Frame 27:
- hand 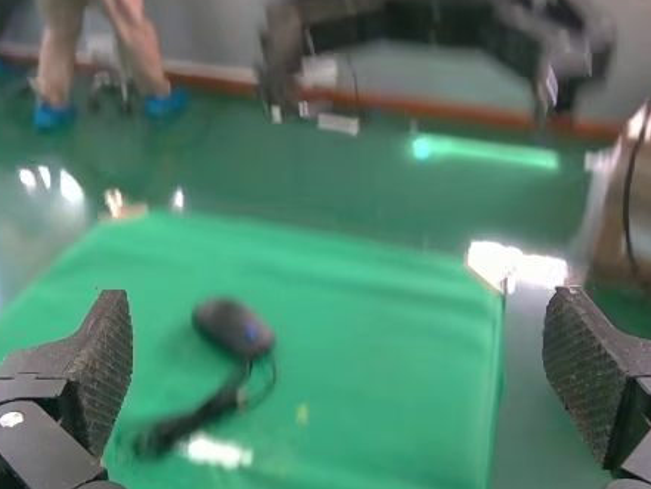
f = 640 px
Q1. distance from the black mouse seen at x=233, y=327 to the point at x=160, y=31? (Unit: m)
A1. The black mouse seen at x=233, y=327 and the point at x=160, y=31 are 3.25 meters apart.

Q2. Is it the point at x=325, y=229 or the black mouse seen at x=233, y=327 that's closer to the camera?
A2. Between the point at x=325, y=229 and the black mouse seen at x=233, y=327, the one that comes first in depth is the black mouse seen at x=233, y=327.

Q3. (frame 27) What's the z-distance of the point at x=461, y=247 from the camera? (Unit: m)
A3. The camera sees the point at x=461, y=247 at a depth of 2.34 meters.

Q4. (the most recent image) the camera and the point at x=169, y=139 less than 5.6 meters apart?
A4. Yes

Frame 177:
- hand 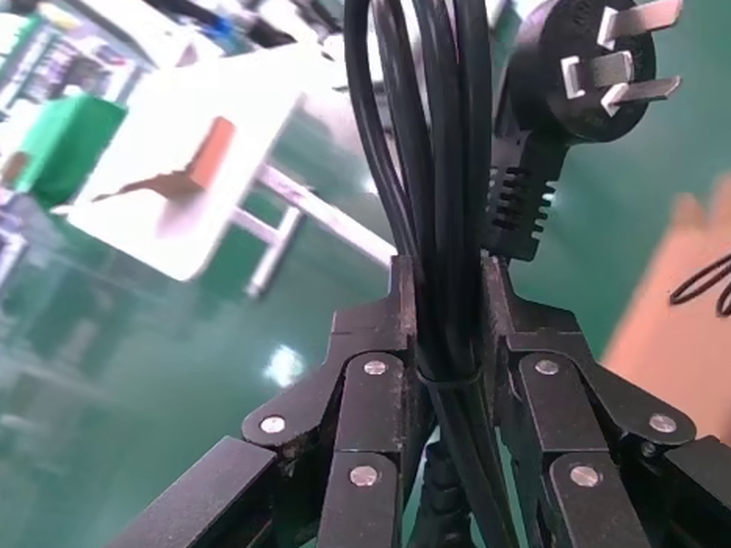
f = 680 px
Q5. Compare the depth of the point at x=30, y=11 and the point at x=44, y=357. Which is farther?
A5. Looking at the point at x=30, y=11 and the point at x=44, y=357, the one further back is the point at x=30, y=11.

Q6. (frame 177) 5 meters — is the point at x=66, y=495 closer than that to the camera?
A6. Yes

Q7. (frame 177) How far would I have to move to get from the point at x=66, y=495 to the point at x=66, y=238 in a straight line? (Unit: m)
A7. The distance separating the point at x=66, y=495 and the point at x=66, y=238 is roughly 2.01 meters.

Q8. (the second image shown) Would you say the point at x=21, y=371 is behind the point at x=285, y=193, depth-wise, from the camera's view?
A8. Yes

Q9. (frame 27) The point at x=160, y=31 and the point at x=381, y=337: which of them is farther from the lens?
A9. For the point at x=160, y=31 versus the point at x=381, y=337, the deeper object is the point at x=160, y=31.

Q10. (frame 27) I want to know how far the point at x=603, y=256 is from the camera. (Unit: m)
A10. The estimated depth of the point at x=603, y=256 from the camera is 1.99 meters.

